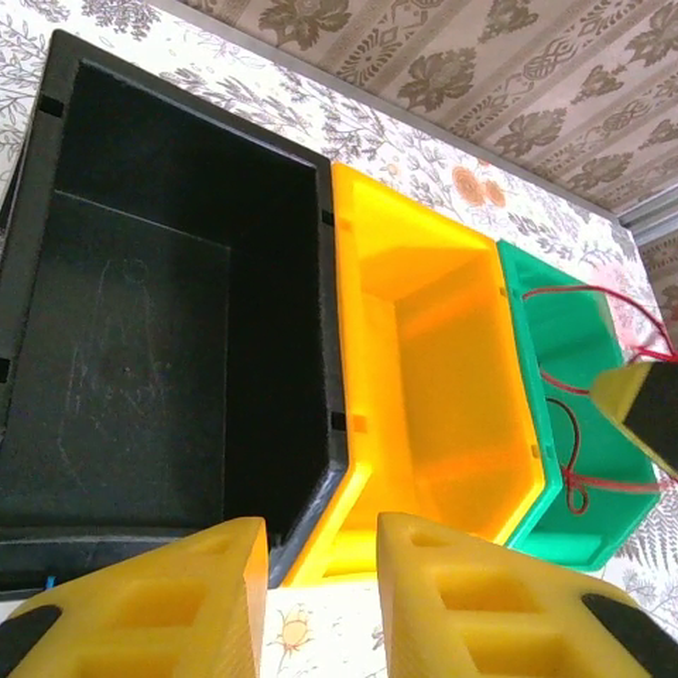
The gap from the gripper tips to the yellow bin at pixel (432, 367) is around 24.1 centimeters.
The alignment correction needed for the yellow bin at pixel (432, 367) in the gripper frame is 7.0 centimeters to the right and 8.4 centimeters down.
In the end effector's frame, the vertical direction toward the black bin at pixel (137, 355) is down.
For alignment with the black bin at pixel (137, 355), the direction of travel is left.
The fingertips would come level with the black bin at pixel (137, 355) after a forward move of 14.7 centimeters.
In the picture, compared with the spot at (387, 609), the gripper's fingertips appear higher.
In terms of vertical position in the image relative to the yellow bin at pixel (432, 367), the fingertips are further down.
